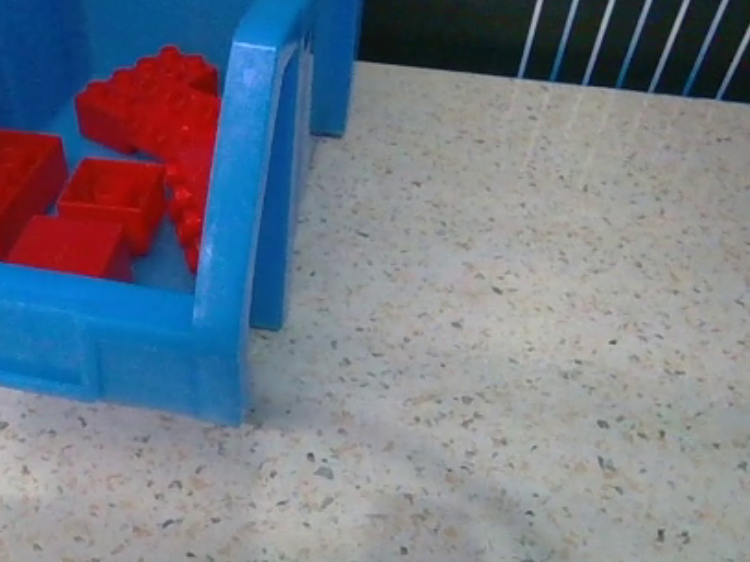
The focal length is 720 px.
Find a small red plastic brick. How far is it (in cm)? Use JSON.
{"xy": [78, 245], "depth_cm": 22.6}
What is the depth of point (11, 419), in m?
0.22
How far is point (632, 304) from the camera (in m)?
0.27
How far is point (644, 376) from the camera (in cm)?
24.0
